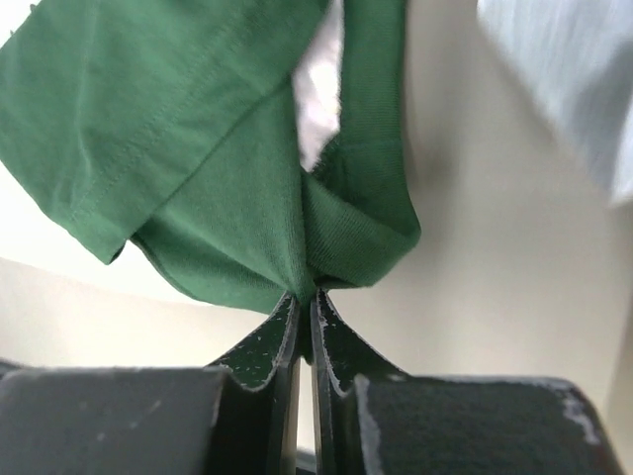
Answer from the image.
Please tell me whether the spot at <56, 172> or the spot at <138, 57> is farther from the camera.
the spot at <56, 172>
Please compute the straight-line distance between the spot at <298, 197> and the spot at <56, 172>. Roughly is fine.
13 cm
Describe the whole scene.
A dark two-fingered gripper reaches in from the bottom of the view toward a pale surface. Folded and bunched green cloth, which looks like clothing, fills much of the upper left and middle. A light grey-blue piece of what looks like fabric is at the upper right.
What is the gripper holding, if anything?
The gripper is pinching a piece of green fabric between its fingertips.
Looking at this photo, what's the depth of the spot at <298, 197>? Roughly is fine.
15 cm
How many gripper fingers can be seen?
Two gripper fingers can be seen.
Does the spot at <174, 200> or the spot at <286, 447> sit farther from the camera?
the spot at <174, 200>
